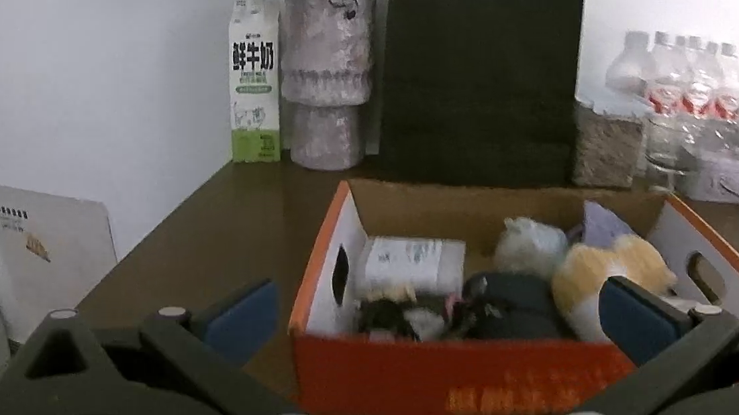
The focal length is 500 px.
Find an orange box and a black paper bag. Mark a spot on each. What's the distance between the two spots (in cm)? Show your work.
Orange box: pixel (349, 375), depth ≈ 26.0 cm
Black paper bag: pixel (483, 15), depth ≈ 62.1 cm
Difference in the image plane ≈ 32.2 cm
Depth difference = 62.1 - 26.0 = 36.1 cm
Straight-line distance = √(difference in the image plane² + depth difference²) = √(32.2² + 36.1²) = 48.4 cm
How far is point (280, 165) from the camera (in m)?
0.693
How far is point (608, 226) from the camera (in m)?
0.446
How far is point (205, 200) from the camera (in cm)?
56.4
